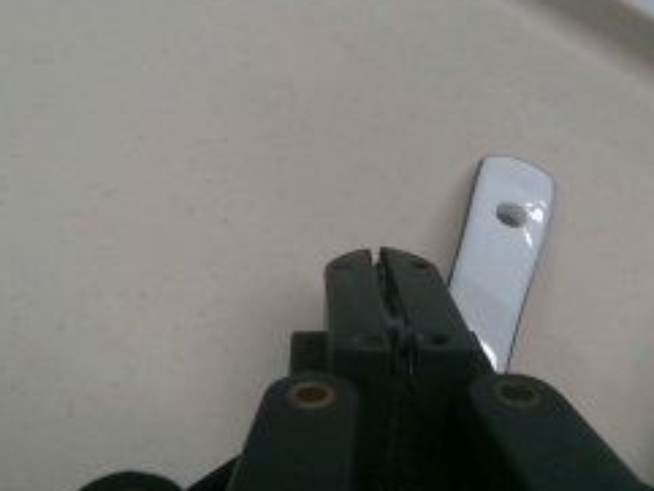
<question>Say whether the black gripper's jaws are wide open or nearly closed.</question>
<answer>nearly closed</answer>
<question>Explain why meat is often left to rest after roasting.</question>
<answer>so it keeps more juices</answer>
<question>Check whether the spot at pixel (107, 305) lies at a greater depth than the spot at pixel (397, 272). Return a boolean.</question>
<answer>true</answer>
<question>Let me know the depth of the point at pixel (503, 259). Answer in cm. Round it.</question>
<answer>about 13cm</answer>
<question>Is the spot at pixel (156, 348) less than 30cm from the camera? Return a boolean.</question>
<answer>true</answer>
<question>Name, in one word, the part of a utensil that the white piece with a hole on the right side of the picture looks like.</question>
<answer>handle</answer>
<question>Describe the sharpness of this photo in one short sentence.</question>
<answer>The photo is somewhat soft and grainy, with little fine detail.</answer>
